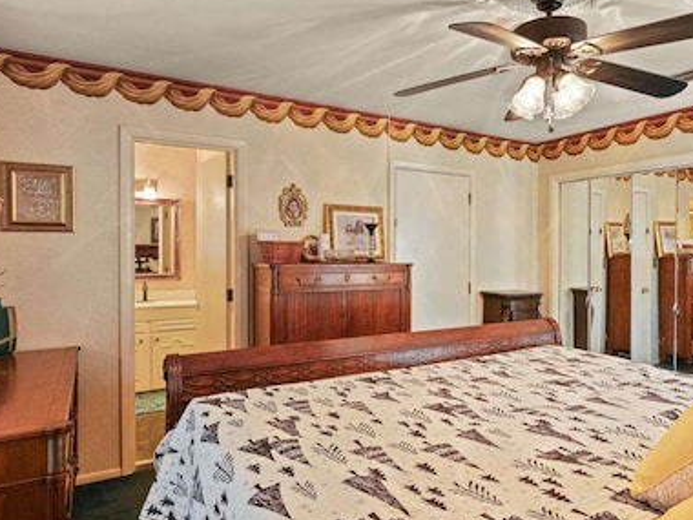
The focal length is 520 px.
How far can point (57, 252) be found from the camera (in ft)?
10.9

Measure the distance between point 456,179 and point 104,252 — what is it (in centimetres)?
289

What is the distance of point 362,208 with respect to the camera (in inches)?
167

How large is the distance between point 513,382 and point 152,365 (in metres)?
3.73

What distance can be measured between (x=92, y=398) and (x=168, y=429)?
145cm

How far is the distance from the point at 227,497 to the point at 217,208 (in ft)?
10.0

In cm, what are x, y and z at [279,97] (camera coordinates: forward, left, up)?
(387, 47, 120)

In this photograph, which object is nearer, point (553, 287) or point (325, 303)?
point (325, 303)

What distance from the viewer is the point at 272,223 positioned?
3908 mm

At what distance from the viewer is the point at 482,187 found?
15.8 ft

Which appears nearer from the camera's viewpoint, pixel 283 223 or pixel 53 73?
pixel 53 73

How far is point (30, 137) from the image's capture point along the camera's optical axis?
3250mm

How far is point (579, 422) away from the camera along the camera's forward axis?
173 centimetres

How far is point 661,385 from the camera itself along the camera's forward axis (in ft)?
6.93

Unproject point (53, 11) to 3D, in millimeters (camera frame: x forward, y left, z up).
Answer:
(2563, 1338, 1157)

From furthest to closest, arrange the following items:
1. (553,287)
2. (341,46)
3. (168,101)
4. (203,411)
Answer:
(553,287)
(168,101)
(341,46)
(203,411)

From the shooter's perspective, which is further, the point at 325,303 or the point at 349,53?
the point at 325,303

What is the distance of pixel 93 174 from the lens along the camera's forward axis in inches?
133

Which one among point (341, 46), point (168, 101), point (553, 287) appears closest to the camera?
point (341, 46)

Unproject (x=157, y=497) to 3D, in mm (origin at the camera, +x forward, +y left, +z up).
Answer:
(1976, 659, -845)

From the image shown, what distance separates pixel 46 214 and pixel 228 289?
118 centimetres

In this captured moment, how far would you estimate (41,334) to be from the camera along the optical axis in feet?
10.8

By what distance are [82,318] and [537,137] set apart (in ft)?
13.2
